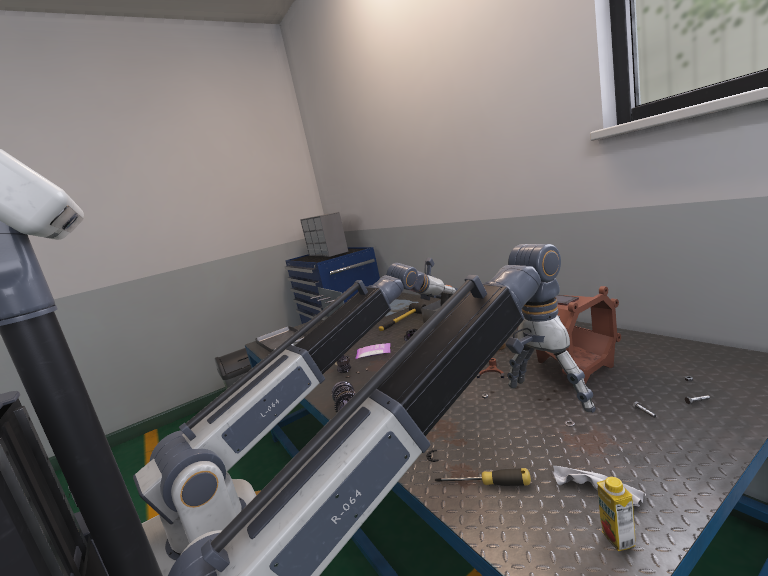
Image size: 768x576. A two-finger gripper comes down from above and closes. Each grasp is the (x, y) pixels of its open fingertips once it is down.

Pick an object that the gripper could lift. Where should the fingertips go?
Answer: [[588, 496], [644, 500]]

